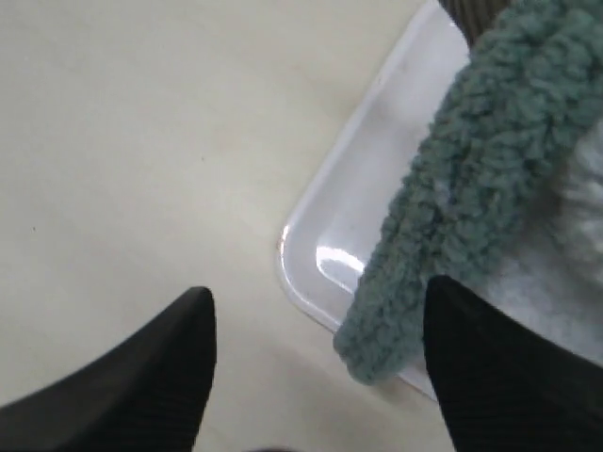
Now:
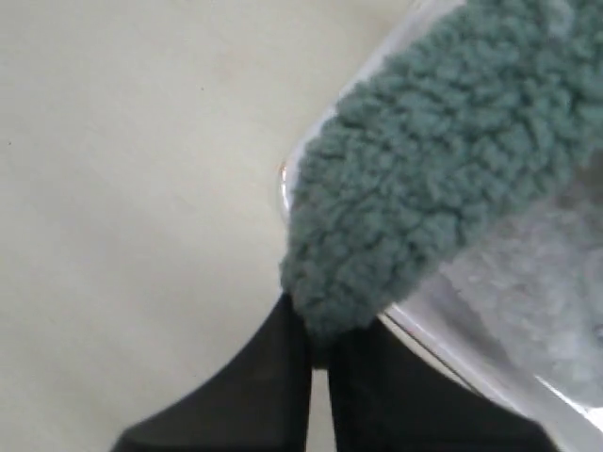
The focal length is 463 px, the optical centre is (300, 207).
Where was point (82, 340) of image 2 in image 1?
hidden
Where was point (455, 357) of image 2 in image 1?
hidden
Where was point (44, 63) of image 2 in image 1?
[61, 158]
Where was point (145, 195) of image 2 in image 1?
[160, 269]
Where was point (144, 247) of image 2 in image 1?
hidden
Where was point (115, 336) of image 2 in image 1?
hidden
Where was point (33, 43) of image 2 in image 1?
[50, 142]
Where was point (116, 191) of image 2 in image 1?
[133, 269]
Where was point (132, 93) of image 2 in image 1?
[141, 176]
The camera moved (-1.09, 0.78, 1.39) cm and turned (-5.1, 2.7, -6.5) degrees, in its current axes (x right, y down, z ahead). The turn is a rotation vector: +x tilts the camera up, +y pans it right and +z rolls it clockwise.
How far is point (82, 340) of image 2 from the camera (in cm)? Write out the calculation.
Same point in image 1: hidden, so can't triangulate
Depth by eye ≈ 22.0 cm
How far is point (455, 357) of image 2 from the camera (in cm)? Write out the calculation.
Same point in image 1: hidden, so can't triangulate
Depth by eye ≈ 20.6 cm
